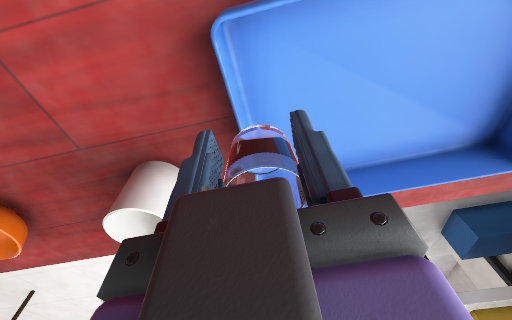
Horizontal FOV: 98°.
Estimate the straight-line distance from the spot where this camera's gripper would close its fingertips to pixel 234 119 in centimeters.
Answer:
13.4

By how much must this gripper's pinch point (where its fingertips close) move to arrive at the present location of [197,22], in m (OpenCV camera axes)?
(-0.056, -0.118, 0.058)

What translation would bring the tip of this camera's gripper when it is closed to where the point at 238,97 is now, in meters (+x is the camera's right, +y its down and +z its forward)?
(-0.017, -0.051, 0.081)

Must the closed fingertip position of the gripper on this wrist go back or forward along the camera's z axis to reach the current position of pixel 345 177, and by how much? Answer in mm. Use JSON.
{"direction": "back", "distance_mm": 65}

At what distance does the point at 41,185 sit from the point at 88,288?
105.12 inches

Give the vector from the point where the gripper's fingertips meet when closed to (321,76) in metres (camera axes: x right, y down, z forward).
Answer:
(0.075, -0.078, 0.092)

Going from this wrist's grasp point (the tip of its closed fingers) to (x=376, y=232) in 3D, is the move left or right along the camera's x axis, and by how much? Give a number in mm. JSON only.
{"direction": "right", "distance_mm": 35}

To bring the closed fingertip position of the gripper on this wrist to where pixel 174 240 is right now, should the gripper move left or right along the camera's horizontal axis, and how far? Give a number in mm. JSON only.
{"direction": "left", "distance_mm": 16}

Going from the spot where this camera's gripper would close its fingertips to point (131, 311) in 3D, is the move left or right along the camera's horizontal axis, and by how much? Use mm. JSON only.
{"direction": "left", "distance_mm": 32}

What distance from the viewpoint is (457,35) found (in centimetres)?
22.9

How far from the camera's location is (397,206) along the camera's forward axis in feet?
0.218

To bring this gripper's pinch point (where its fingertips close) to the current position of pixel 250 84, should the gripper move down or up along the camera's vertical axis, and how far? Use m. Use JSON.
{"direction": "up", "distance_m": 0.070}

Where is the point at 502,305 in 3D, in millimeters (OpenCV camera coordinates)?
(646, 381, 580)

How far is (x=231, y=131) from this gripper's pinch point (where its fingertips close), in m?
0.142

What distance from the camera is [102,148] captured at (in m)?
0.303

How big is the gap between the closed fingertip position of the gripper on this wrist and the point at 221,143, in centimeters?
15.6

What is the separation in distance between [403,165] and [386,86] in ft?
0.419

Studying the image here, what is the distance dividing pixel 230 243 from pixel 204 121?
0.255m

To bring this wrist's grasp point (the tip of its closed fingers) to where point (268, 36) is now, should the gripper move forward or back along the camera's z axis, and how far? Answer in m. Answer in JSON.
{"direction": "forward", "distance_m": 0.065}

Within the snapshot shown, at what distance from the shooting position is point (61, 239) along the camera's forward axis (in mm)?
433
